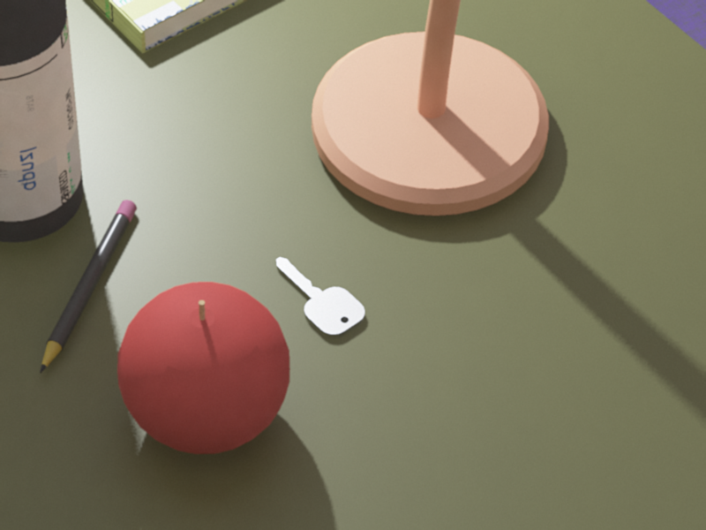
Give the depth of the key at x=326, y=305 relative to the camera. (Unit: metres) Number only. 1.049
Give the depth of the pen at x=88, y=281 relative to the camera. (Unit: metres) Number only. 1.048
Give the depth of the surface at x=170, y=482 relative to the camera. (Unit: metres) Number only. 0.988
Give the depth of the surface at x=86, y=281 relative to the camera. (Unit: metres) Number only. 1.048
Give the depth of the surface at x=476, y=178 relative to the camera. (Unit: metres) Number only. 1.081
